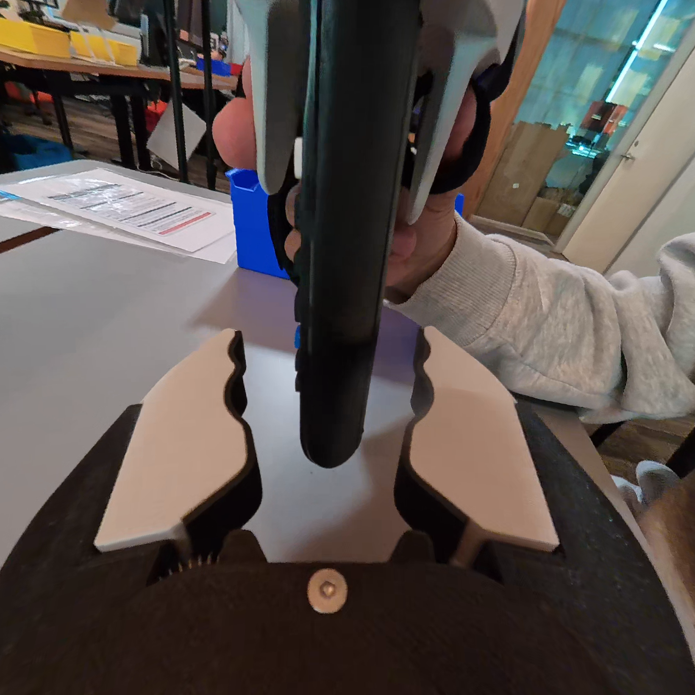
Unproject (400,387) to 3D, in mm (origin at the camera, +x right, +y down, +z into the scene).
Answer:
(46, 35, 301)

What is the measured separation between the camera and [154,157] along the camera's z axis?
3.022m

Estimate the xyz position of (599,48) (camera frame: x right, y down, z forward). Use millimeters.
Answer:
(2925, -3478, 4219)

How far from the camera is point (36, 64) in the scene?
4.845 ft

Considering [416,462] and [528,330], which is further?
[528,330]

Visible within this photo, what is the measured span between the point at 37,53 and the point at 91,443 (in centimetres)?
243.3

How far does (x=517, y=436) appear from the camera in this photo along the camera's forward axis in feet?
0.266

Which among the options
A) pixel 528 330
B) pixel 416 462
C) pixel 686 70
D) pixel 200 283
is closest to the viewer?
pixel 416 462

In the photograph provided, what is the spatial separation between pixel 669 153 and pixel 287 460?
12.257ft

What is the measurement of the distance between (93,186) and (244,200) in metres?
0.324

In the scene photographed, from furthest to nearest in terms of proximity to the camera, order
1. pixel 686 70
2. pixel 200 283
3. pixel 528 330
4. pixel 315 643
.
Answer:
pixel 686 70 > pixel 200 283 > pixel 528 330 > pixel 315 643

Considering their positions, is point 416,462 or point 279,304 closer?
point 416,462

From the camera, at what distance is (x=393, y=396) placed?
29.1 cm

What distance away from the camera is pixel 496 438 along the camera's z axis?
0.264ft

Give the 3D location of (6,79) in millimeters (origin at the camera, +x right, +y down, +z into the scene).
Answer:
(-1683, -1322, 1657)

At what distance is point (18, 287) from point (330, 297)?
35.8 centimetres

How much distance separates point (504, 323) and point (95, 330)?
0.329 meters

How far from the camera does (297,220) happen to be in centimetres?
7.8

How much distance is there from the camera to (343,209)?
0.234ft

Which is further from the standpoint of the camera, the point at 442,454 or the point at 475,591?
the point at 442,454

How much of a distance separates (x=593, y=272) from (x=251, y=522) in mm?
321

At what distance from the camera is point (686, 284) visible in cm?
26.7

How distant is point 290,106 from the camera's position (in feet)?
0.336
